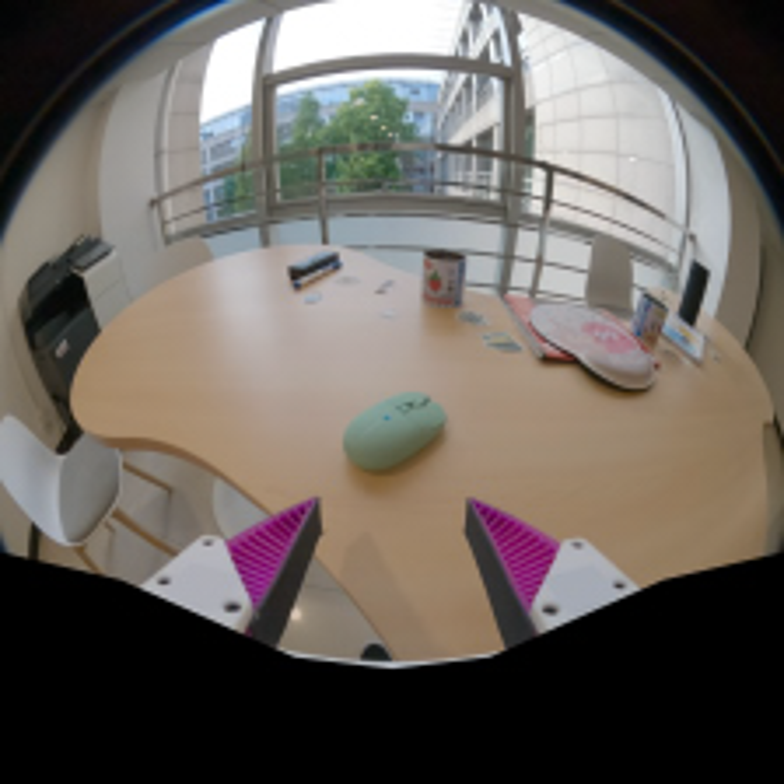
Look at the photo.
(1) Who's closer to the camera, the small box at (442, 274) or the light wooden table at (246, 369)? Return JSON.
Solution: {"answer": "light wooden table"}
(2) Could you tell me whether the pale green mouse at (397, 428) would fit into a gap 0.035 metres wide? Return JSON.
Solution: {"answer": false}
